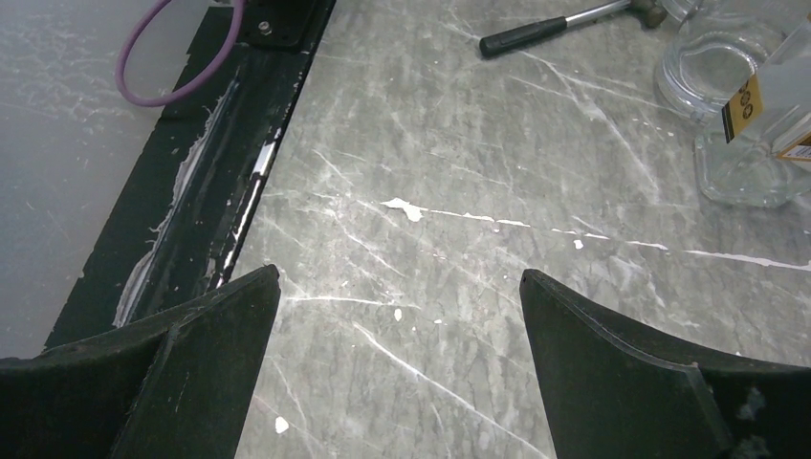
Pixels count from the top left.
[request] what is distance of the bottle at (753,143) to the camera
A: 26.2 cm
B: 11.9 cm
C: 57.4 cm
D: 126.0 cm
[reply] A
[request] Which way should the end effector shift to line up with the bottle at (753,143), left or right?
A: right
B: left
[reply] A
